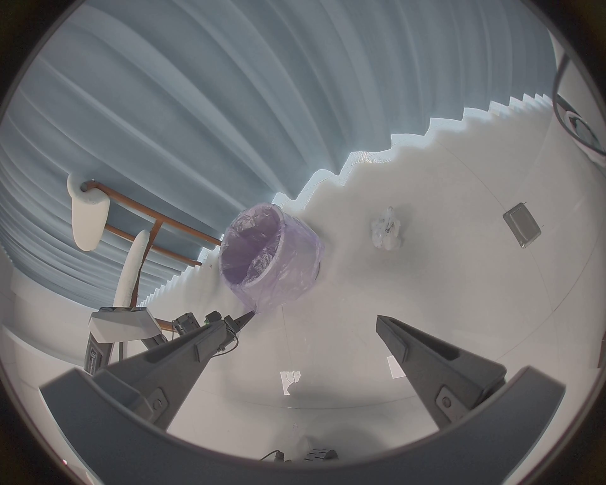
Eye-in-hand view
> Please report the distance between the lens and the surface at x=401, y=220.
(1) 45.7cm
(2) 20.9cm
1
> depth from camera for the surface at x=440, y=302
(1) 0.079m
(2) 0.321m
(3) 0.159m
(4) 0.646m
2
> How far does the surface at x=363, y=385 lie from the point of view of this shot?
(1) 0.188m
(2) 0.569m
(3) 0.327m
3
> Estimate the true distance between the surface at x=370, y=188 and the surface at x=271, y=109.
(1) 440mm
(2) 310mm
1
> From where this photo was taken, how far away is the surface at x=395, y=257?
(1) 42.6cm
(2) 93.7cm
1
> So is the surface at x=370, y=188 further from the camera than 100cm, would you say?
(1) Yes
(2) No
2
